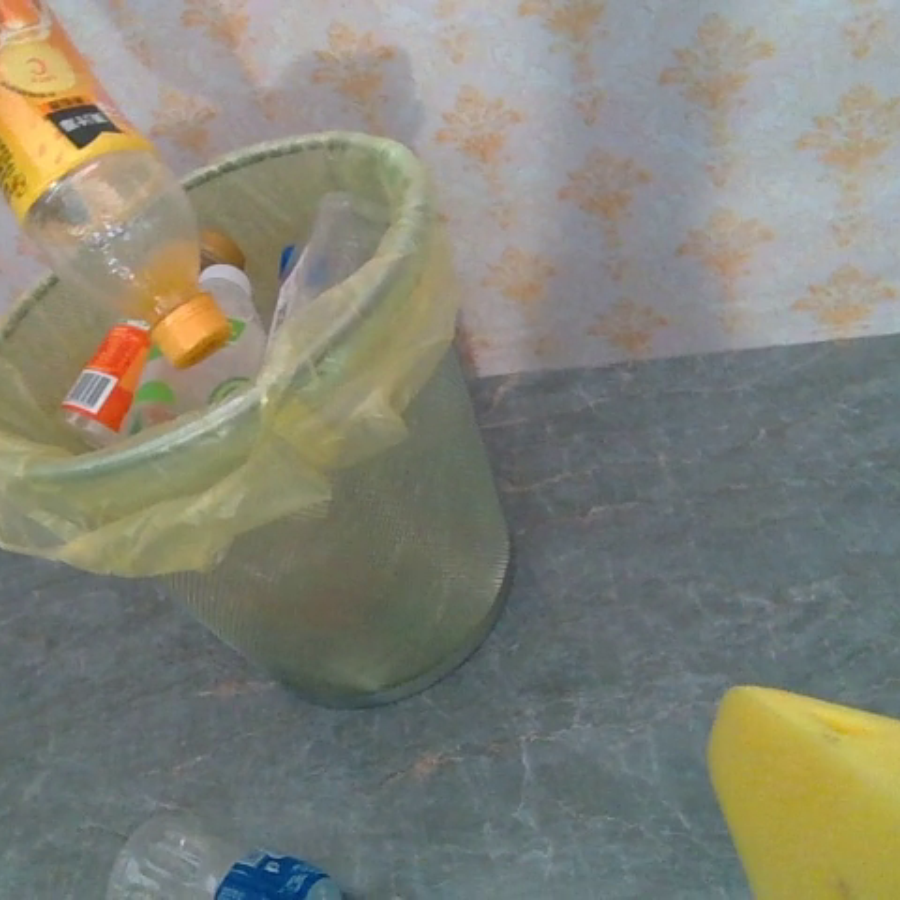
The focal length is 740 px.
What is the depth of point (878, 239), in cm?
47.4
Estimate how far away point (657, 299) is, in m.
0.552
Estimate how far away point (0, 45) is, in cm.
28.5
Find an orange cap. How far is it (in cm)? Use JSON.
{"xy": [194, 329], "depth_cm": 29.3}
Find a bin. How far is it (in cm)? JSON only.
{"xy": [314, 514], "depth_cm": 33.1}
